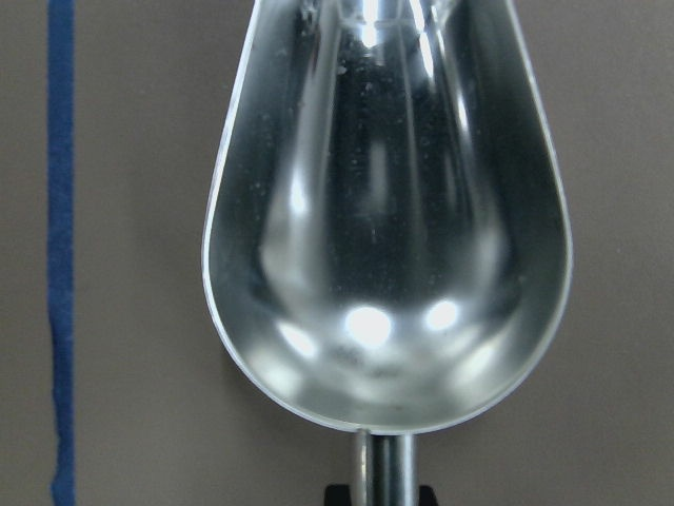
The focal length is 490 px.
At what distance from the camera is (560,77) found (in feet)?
0.574

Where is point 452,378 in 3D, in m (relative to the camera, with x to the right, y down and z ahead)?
(0.036, 0.041, 0.156)

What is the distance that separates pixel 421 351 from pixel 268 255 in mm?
60

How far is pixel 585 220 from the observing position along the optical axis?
0.579 ft

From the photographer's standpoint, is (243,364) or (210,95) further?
(210,95)

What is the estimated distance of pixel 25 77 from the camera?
0.579 feet

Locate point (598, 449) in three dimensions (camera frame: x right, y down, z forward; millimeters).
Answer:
(96, 73, 179)

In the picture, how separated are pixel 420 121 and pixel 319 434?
0.387ft

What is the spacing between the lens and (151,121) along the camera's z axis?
0.177 meters

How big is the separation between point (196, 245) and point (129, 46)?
76mm

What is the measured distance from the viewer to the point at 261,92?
16.7 cm

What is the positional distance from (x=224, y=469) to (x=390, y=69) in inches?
6.15

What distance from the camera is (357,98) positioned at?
0.550ft

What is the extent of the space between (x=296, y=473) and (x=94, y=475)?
0.075m

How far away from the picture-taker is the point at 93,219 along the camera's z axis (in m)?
0.178

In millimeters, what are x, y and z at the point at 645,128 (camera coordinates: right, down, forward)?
(111, -45, 175)

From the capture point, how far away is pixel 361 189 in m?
0.166

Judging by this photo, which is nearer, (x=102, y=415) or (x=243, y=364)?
(x=243, y=364)

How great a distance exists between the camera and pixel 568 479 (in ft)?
0.589

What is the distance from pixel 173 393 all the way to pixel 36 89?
122 mm

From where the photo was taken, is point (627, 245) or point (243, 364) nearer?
point (243, 364)
